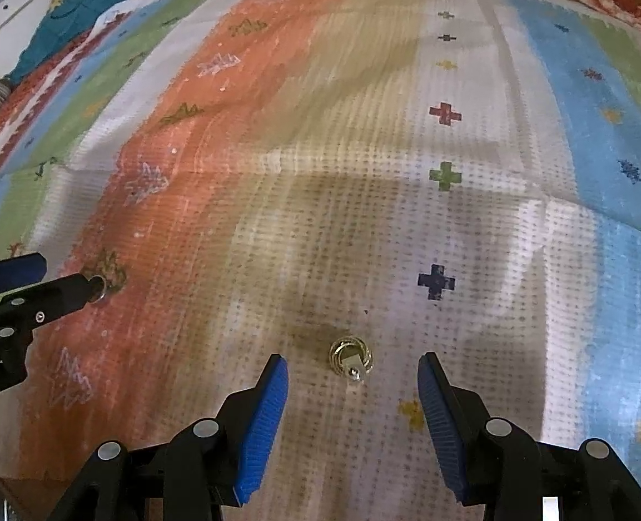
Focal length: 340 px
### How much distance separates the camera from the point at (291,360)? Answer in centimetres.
14.4

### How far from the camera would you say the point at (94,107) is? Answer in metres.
0.270

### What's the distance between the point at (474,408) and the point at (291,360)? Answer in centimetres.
8.4

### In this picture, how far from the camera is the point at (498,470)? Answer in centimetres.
5.8

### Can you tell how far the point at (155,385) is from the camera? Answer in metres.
0.149

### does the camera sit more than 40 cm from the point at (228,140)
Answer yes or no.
No

